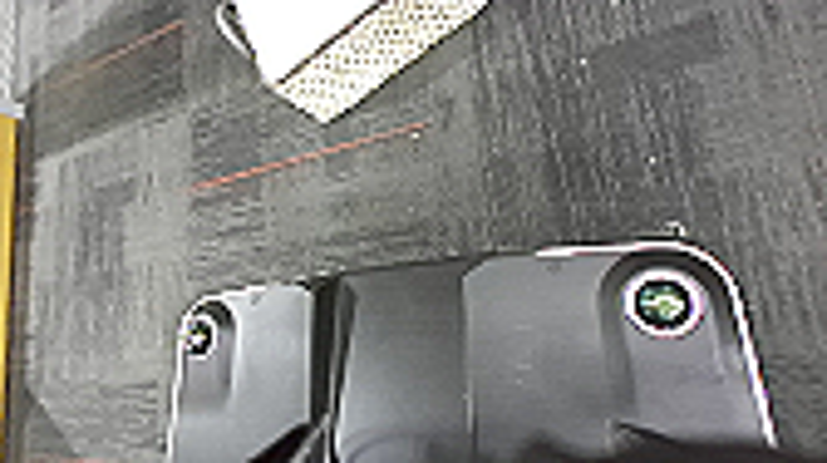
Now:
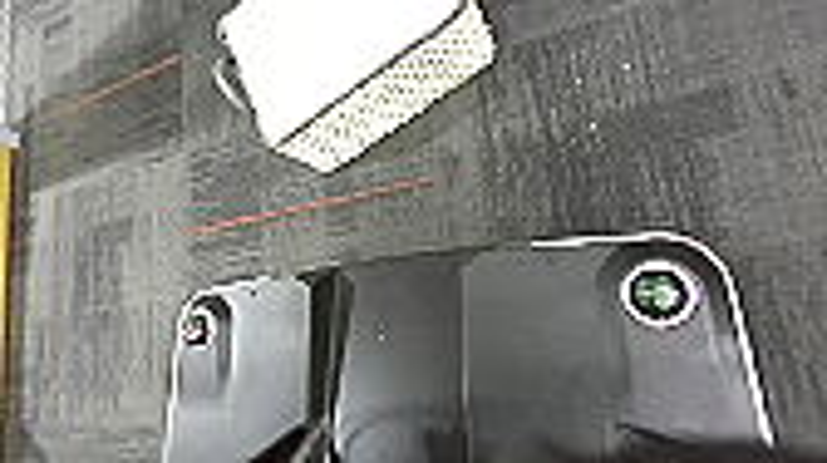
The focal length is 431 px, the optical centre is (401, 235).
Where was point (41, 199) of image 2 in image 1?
[46, 167]
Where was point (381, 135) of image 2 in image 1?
[377, 84]
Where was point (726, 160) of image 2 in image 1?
[711, 85]
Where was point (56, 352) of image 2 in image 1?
[60, 313]
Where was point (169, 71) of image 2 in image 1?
[170, 36]
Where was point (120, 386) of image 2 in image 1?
[123, 342]
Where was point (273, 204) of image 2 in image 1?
[272, 156]
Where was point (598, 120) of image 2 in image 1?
[588, 56]
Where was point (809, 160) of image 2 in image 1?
[791, 80]
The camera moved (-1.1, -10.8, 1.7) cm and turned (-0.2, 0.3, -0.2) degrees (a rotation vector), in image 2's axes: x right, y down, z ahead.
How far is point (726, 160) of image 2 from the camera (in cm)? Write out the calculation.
Same point in image 1: (711, 85)
Lens distortion: small
Corrected for the turn = (711, 85) rotated by (0.2, -0.3, 0.2) degrees = (708, 85)
Shift in y = 85 − 160 = -75 px
Pixels from centre = 85 − 235 = -150 px
Depth = (focal length × move down − pixels from centre × move ahead) / shift = (431 × (-10.8) − (-150) × 1.7) / (-75) = (-4654.8 − (-255)) / (-75) = -4399.8 / (-75) = 58.7 cm
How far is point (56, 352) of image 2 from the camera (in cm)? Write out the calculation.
Same point in image 1: (60, 313)
Lens distortion: small
Corrected for the turn = (60, 313) rotated by (0.2, -0.3, 0.2) degrees = (56, 311)
Shift in y = 311 − 352 = -41 px
Pixels from centre = 311 − 235 = 76 px
Depth = (focal length × move down − pixels from centre × move ahead) / shift = (431 × (-10.8) − 76 × 1.7) / (-41) = (-4654.8 − 129.2) / (-41) = -4784 / (-41) = 116.7 cm
